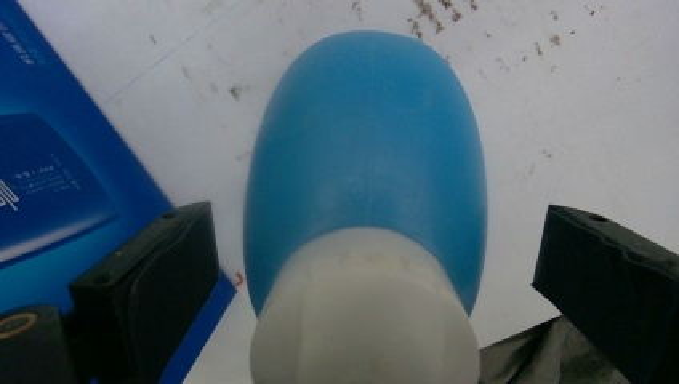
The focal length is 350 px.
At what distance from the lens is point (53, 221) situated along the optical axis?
6.39 inches

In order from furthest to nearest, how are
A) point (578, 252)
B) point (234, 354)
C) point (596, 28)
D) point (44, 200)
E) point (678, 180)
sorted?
point (234, 354), point (678, 180), point (596, 28), point (44, 200), point (578, 252)

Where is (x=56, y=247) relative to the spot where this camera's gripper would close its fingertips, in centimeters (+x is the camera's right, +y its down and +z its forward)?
(-14.0, 1.9, 4.6)

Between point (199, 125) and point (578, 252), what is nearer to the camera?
point (578, 252)

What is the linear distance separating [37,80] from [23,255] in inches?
4.26

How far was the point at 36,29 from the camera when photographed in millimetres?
211

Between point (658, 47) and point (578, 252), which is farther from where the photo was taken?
point (658, 47)

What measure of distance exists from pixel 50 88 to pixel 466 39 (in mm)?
244

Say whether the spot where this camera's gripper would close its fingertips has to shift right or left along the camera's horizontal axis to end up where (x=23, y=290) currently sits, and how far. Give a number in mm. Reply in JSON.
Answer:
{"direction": "left", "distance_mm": 137}

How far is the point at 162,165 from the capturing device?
0.777 ft

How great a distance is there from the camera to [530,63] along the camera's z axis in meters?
0.21

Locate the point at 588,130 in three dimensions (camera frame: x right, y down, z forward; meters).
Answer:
(0.157, -0.038, 0.216)

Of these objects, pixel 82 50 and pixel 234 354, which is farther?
pixel 234 354

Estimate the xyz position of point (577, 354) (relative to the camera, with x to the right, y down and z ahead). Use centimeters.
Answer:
(26.4, 18.0, 38.0)

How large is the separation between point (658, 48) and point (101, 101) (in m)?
0.34

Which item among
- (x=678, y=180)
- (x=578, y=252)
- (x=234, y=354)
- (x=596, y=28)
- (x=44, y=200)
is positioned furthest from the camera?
(x=234, y=354)

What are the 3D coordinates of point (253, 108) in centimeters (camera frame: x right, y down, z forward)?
(-5.4, -5.4, 22.2)

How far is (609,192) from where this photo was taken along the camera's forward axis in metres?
0.23

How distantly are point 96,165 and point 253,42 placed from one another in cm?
11.8

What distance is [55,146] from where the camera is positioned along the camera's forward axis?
182 mm

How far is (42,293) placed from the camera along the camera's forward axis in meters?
0.14

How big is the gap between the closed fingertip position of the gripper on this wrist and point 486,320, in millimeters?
202

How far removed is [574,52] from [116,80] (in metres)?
0.28

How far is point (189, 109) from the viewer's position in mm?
224

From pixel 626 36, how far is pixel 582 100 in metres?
0.04

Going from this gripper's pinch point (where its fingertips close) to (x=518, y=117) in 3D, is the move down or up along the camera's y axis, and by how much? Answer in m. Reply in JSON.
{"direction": "up", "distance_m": 0.053}

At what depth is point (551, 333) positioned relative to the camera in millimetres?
376
